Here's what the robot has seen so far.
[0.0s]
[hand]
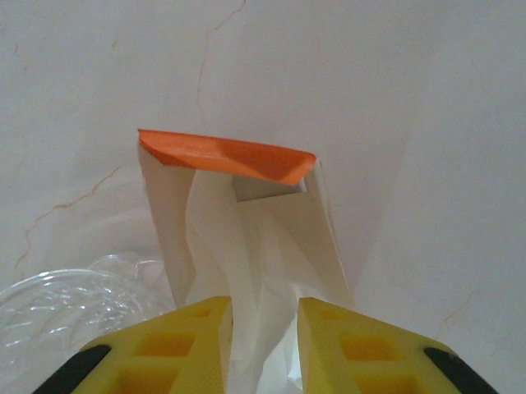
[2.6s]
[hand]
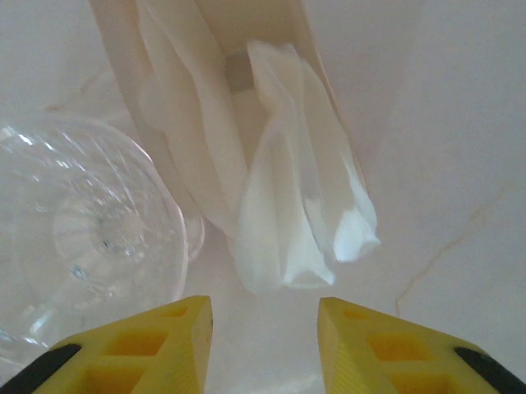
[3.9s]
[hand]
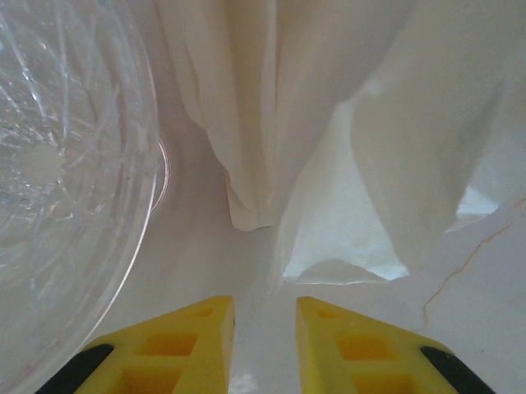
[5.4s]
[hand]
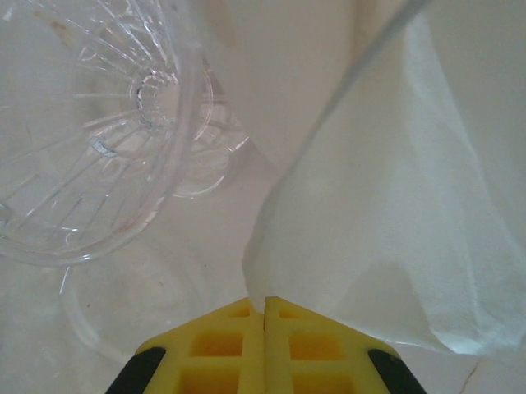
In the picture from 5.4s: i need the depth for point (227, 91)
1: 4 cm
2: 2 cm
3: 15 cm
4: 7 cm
3
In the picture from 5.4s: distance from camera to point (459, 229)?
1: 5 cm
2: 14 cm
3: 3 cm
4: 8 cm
2
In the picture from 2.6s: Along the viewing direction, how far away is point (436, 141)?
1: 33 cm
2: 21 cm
2
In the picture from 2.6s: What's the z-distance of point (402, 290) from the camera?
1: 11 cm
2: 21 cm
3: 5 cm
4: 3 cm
2
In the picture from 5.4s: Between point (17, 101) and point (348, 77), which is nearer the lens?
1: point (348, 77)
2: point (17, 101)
1
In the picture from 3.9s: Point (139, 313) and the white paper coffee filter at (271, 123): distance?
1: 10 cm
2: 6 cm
1
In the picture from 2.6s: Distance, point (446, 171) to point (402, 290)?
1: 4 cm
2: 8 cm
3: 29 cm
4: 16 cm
2
